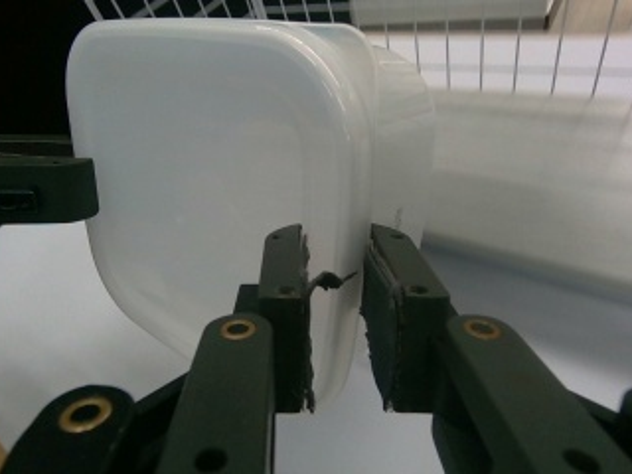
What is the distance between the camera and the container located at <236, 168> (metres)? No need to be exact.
0.13
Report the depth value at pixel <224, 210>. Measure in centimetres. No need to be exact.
14
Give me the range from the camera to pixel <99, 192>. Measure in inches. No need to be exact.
6
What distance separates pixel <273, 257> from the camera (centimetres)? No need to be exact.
9
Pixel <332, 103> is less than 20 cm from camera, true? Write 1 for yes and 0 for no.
1
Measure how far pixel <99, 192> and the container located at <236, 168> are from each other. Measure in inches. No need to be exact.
3
